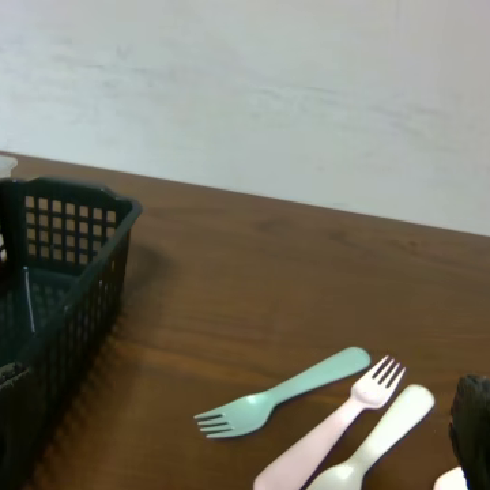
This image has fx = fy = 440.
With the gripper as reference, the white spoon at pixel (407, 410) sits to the right.
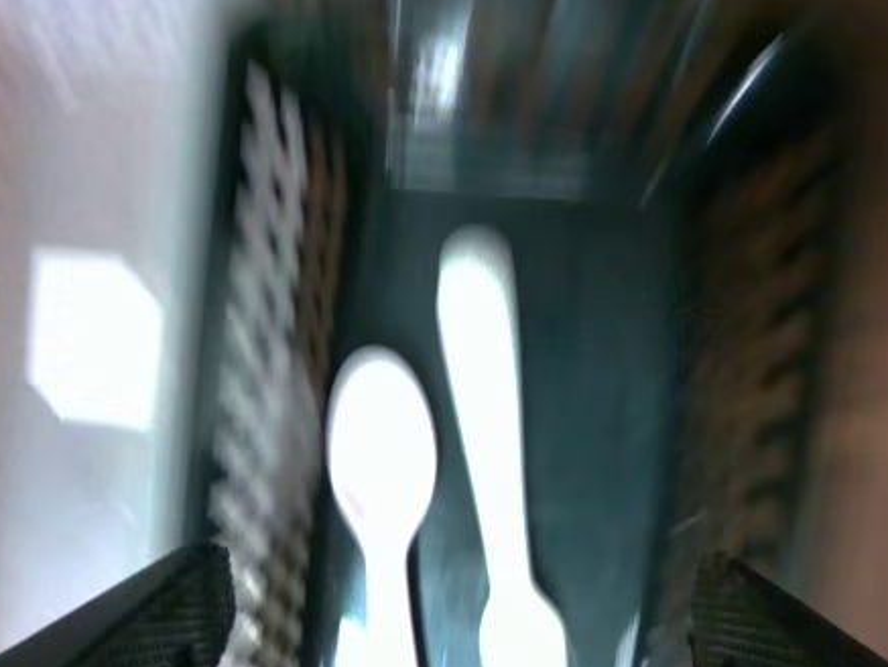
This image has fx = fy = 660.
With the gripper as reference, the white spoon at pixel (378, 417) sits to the left.
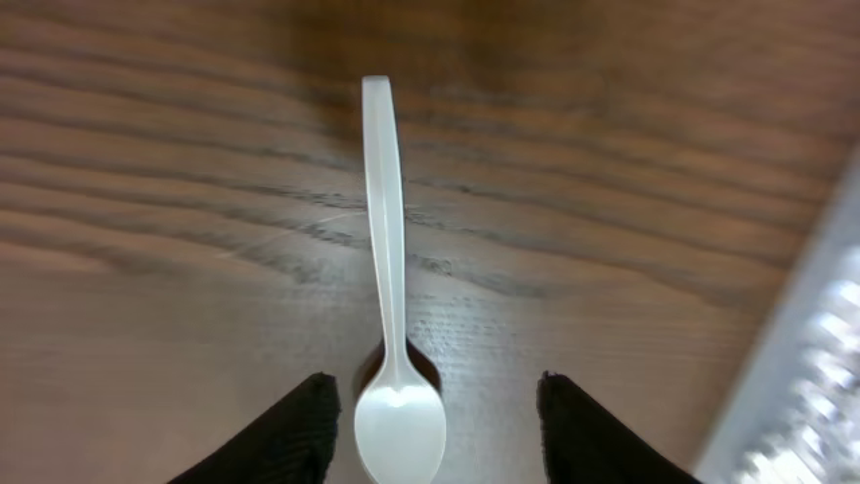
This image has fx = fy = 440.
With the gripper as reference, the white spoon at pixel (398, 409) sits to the left.
